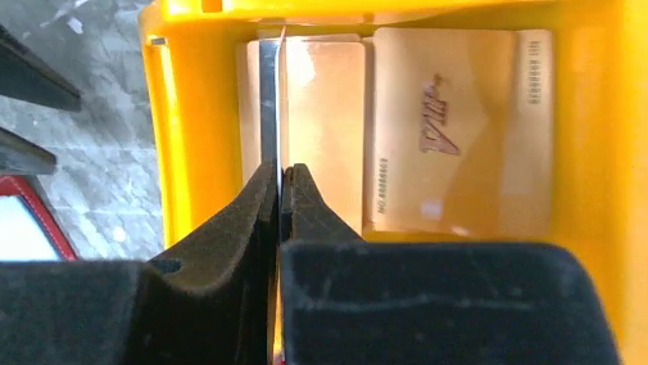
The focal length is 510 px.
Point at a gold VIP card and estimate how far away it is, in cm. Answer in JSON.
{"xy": [462, 103], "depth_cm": 20.3}
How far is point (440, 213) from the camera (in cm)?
21.3
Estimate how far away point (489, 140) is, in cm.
20.3
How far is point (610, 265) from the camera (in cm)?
14.9
